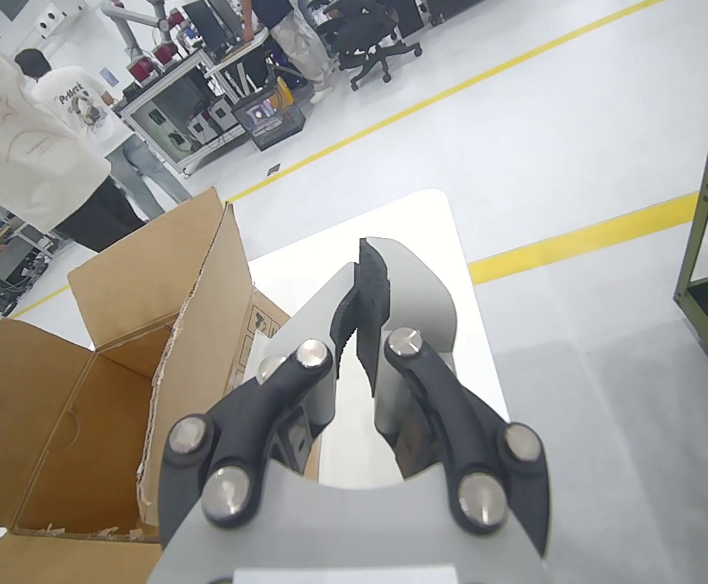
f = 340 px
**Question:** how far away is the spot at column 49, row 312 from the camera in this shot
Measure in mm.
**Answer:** 3021 millimetres

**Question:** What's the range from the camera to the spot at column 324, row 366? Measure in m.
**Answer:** 0.085 metres

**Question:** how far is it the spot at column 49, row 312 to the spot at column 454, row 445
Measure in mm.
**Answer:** 4065 millimetres

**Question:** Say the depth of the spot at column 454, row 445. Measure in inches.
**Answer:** 2.6 inches

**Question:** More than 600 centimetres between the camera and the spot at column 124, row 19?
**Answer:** no

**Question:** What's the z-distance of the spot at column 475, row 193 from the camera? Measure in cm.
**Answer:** 129.3 centimetres

